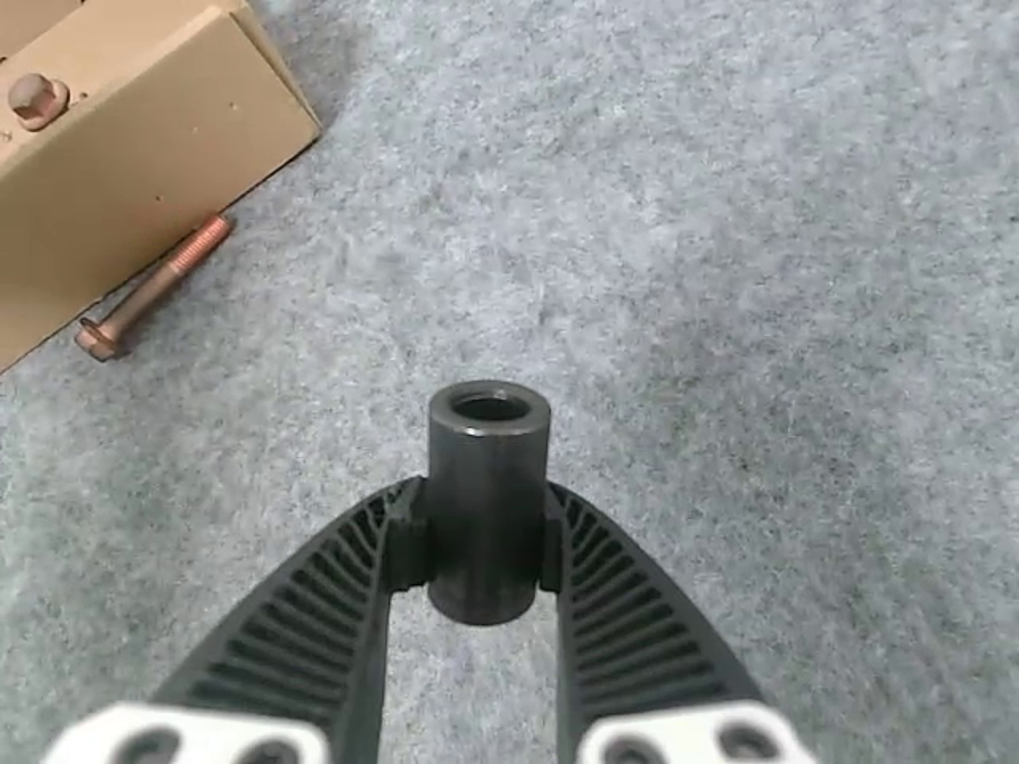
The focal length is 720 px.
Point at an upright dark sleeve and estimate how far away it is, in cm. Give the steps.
Pixel: (486, 495)
Edges: (475, 625), (493, 380)
Span in the image = √((493 - 475)² + (625 - 380)²) = 246 px
Physical span ≈ 4.3 cm
Distance = focal length × physical span / span in the image = 720 × 4.3 / 246 = 12.6 cm
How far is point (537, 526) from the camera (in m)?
0.121
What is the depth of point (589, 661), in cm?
8.9
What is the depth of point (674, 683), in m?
0.085
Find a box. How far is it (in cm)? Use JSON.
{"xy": [112, 81], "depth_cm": 24.4}
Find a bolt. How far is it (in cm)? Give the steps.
Pixel: (152, 287)
Edges: (85, 350), (224, 241)
Span in the image = √((224 - 85)² + (350 - 241)²) = 177 px
Physical span ≈ 6.8 cm
Distance = focal length × physical span / span in the image = 720 × 6.8 / 177 = 27.7 cm
